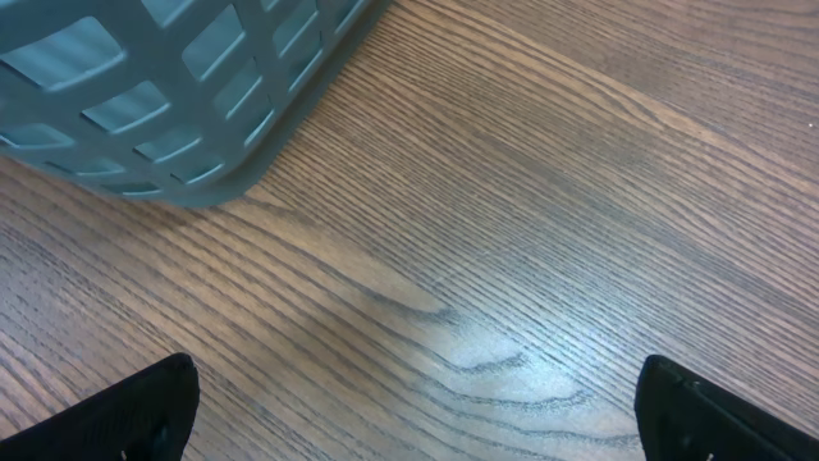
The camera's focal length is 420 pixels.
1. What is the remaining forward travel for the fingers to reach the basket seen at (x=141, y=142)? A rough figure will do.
approximately 5 centimetres
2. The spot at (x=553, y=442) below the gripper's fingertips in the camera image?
yes
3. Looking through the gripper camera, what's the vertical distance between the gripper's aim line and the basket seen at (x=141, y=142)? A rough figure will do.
up by 4 centimetres
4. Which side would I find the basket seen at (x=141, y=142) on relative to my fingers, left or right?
left
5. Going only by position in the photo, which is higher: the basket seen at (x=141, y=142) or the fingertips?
the basket seen at (x=141, y=142)
